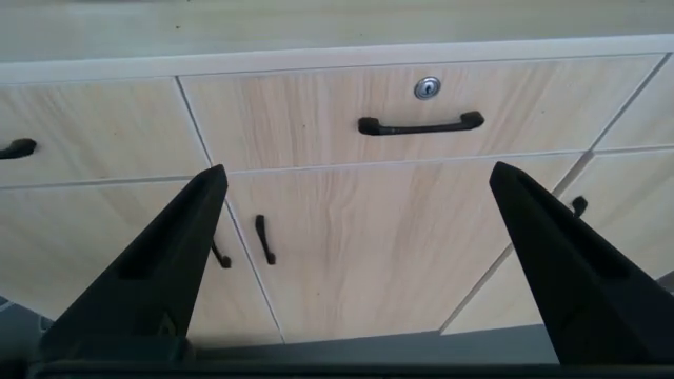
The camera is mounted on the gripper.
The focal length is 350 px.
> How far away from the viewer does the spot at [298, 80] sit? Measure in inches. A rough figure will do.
13 in
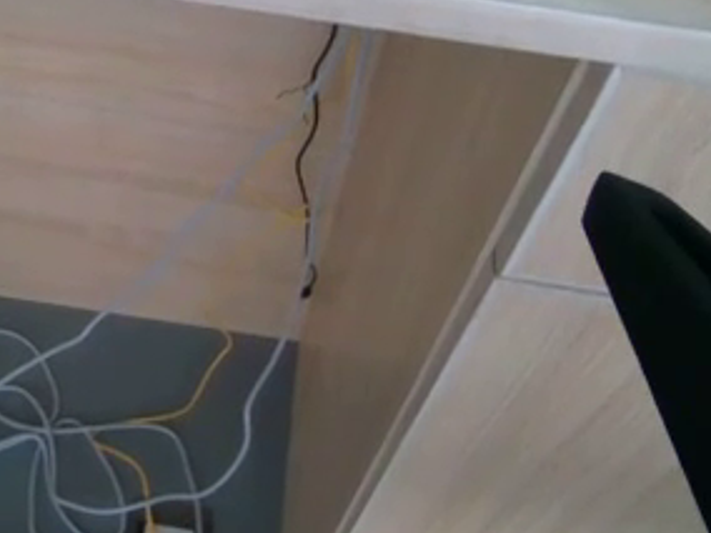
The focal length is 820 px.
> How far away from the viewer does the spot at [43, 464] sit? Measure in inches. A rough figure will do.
41 in
